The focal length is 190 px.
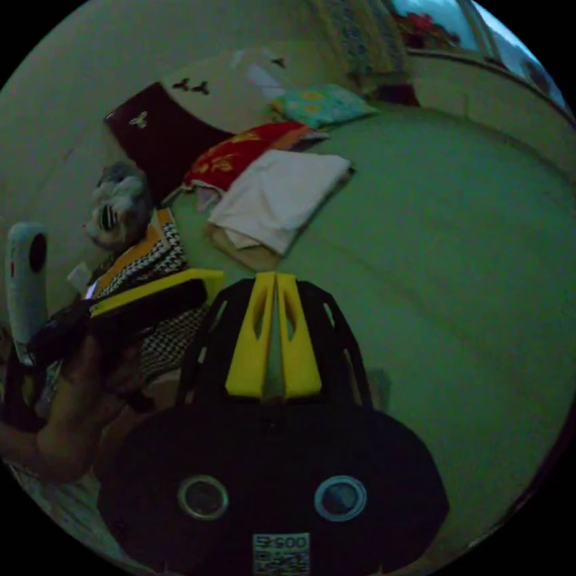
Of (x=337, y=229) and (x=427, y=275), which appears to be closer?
(x=427, y=275)

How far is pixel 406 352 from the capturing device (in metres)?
0.292

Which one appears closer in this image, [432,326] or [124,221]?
[432,326]

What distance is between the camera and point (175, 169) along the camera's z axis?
1030mm

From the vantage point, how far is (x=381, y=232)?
441mm

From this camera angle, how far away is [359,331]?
13.62 inches

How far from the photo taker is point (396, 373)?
281mm

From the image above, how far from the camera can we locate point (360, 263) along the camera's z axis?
1.386 ft

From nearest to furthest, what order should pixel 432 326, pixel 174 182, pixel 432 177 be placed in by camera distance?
pixel 432 326 < pixel 432 177 < pixel 174 182

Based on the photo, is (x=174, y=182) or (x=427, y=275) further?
(x=174, y=182)

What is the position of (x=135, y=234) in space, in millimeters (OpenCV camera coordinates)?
(-982, -342, 951)

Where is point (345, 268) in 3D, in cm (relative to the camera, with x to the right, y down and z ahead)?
(13.5, -4.6, 43.4)

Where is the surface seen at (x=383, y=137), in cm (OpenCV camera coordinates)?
(53.4, -80.9, 76.2)

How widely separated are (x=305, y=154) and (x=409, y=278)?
2.094ft

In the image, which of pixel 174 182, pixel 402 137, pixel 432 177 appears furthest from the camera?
pixel 174 182

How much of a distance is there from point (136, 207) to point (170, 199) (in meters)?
0.298

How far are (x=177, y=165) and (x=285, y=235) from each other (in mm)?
1153

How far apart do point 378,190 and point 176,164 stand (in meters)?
1.297

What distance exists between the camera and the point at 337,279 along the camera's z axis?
16.80 inches

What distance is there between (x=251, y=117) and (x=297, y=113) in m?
0.385

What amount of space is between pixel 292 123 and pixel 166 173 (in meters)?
0.934

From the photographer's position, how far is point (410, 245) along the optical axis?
1.284 ft

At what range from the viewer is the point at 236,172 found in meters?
0.883
